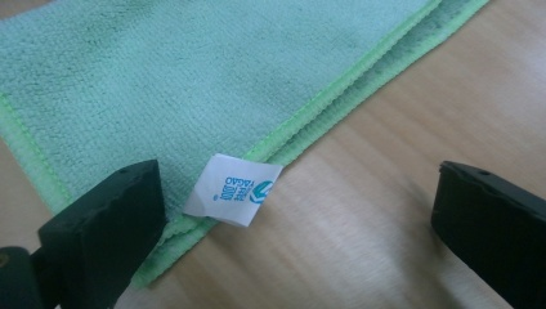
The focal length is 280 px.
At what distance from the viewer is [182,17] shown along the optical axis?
0.433ft

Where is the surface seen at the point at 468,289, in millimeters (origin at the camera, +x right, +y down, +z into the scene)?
(61, 42, 87)

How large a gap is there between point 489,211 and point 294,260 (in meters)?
0.055

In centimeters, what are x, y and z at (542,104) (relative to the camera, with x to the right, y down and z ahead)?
(11.2, -2.0, 11.6)

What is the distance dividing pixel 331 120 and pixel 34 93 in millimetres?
124

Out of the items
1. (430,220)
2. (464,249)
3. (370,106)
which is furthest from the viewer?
(370,106)

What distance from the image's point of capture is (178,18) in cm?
13.2

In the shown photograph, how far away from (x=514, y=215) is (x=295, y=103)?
0.076 metres

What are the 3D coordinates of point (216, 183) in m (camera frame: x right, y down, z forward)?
(-0.019, 0.010, 0.094)

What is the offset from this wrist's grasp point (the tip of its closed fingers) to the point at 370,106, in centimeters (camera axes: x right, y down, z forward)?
(3.2, -2.7, 0.4)

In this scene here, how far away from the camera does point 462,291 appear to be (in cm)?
8.7

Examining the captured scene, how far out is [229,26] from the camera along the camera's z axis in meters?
0.130

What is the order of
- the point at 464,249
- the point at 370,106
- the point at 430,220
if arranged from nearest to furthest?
the point at 464,249 → the point at 430,220 → the point at 370,106

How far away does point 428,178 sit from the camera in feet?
0.337

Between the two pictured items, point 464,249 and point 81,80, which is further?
point 81,80

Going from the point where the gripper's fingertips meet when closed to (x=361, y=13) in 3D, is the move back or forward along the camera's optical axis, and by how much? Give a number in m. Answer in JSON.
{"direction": "forward", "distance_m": 0.020}

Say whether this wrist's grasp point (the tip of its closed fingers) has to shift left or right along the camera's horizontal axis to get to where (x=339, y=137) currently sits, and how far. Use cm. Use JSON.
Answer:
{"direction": "right", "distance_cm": 1.7}

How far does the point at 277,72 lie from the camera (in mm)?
120

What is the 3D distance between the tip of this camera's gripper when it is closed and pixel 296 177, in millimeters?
9

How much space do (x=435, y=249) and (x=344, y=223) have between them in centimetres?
3.1

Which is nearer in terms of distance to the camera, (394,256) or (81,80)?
(394,256)

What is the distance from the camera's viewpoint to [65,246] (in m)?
0.052

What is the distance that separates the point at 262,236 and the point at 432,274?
0.056 m

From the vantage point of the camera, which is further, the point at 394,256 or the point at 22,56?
the point at 22,56

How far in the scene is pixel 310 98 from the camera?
4.47 inches

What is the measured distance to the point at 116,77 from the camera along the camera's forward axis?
0.121 metres

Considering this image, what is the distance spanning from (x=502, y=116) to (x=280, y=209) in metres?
0.099
